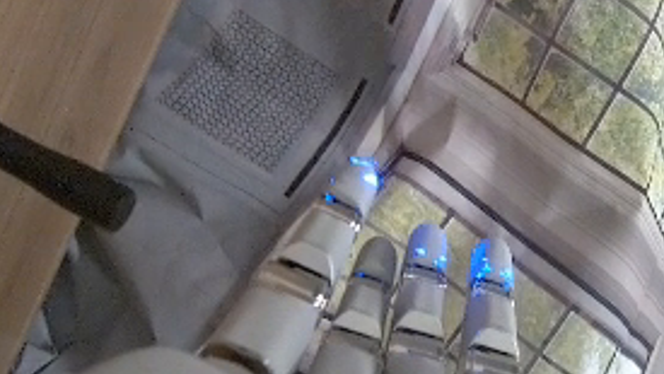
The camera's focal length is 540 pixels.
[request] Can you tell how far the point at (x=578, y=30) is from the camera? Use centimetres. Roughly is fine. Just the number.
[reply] 45
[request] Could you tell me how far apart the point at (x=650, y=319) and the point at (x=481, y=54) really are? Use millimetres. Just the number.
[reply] 301
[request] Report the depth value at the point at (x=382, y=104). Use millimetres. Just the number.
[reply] 526
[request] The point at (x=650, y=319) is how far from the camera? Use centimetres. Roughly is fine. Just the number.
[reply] 49
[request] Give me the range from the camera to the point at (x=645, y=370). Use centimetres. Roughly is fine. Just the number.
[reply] 49
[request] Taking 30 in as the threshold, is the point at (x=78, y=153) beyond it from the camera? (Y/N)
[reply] N
